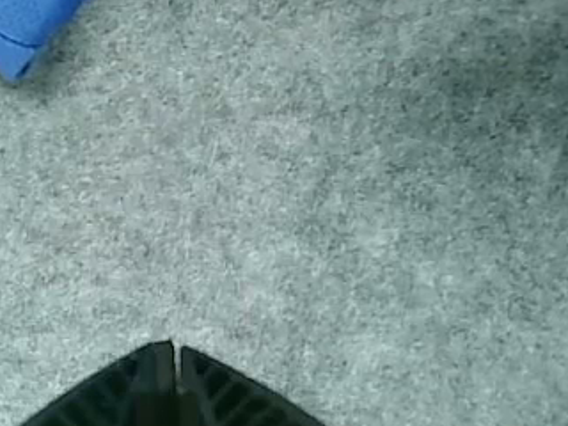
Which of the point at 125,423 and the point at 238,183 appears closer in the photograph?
the point at 125,423

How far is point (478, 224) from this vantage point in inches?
8.27

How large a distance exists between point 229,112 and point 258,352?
0.220 feet

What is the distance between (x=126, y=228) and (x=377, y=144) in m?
0.07

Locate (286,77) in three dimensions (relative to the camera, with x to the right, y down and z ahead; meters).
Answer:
(0.001, -0.035, 0.210)

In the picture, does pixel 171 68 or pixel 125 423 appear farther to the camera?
pixel 171 68

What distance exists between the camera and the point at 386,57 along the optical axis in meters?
0.21

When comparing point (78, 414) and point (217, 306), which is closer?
point (78, 414)

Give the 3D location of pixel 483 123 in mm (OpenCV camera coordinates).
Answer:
(50, -22, 206)

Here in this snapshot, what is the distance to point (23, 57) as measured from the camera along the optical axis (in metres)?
0.15

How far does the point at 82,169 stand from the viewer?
222 mm

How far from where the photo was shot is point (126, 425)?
0.11m

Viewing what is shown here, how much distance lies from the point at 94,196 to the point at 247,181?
4.4 centimetres

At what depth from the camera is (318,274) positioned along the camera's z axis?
0.22 m

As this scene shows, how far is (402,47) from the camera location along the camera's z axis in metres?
0.21

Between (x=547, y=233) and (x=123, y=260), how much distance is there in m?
0.11

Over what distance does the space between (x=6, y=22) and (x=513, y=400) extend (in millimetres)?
156

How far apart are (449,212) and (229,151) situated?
0.196ft

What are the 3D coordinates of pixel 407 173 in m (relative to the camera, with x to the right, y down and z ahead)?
(0.032, -0.010, 0.211)

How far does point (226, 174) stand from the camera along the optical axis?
217mm

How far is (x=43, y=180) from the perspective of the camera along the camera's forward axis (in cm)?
22.4
